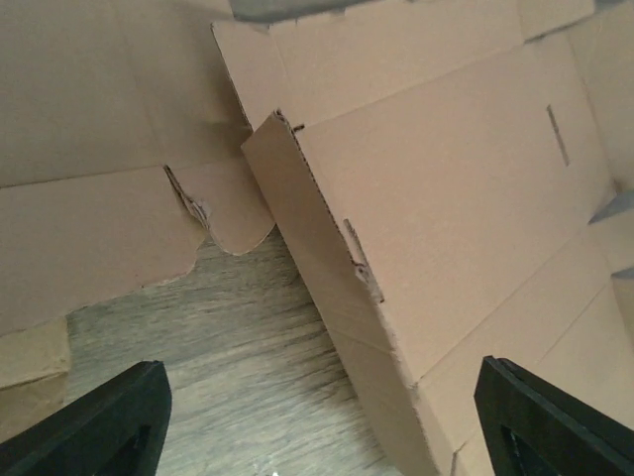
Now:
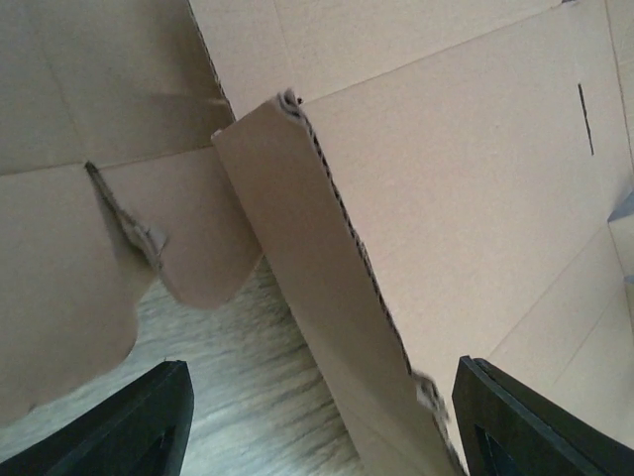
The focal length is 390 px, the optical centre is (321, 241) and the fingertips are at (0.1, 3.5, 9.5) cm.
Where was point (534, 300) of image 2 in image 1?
[516, 286]
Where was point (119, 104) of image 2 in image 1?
[184, 130]
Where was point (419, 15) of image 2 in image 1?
[394, 61]
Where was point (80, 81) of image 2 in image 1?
[162, 117]
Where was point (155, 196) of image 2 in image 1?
[205, 186]
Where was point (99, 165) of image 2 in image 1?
[172, 167]
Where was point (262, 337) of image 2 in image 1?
[277, 294]
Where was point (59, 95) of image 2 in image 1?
[149, 125]
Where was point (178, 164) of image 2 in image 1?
[221, 166]
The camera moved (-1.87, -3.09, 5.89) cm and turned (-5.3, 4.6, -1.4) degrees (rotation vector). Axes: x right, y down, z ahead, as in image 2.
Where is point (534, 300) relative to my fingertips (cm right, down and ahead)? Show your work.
In image 1: (516, 286)
Lens distortion: small
Corrected for the turn = (516, 286) rotated by (5.3, -4.6, 1.4) degrees = (476, 253)
Disparity in x = 476 - 534 = -58 px
Pixels from centre = 476 - 321 = 155 px
Depth = (focal length * move right - pixels from centre * move ahead) / disparity = (390 * (-1.87) - 155 * 5.89) / (-58) = (-729.3 - 912.95) / (-58) = -1642.25 / (-58) = 28.3 cm
Right of the camera: about 15.7 cm
Down from the camera: about 4.4 cm
From the fingertips = (right, down, depth) - fingertips = (15.7, 4.4, 28.3) - (0.1, 3.5, 9.5) = (15.6, 0.9, 18.8) cm
Between the fingers? no
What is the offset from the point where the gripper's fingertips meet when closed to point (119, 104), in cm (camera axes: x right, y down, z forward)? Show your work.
In image 1: (184, 130)
Lens distortion: small
Corrected for the turn = (184, 130) rotated by (5.3, -4.6, 1.4) degrees = (146, 81)
Disparity in x = 146 - 119 = 27 px
Pixels from centre = 146 - 321 = -175 px
Depth = (focal length * move right - pixels from centre * move ahead) / disparity = (390 * (-1.87) - (-175) * 5.89) / 27 = (-729.3 - (-1030.75)) / 27 = 301.45 / 27 = 11.2 cm
Right of the camera = (x - centre x) * depth / focal length = (119 - 321) * 11.2 / 390 = -5.8 cm
Down from the camera = (y - centre y) * depth / focal length = (104 - 241) * 11.2 / 390 = -3.9 cm
From the fingertips = (right, down, depth) - fingertips = (-5.8, -3.9, 11.2) - (0.1, 3.5, 9.5) = (-5.9, -7.4, 1.7) cm
Between the fingers? no
